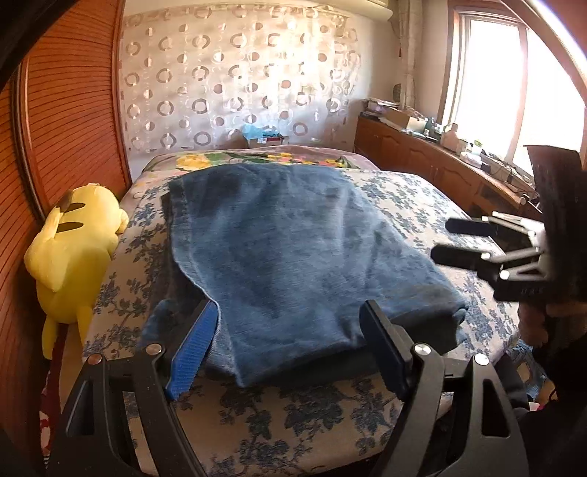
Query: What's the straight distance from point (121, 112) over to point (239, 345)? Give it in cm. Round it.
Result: around 215cm
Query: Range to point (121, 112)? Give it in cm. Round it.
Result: around 127cm
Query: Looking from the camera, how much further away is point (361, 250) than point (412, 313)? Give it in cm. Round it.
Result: around 8cm
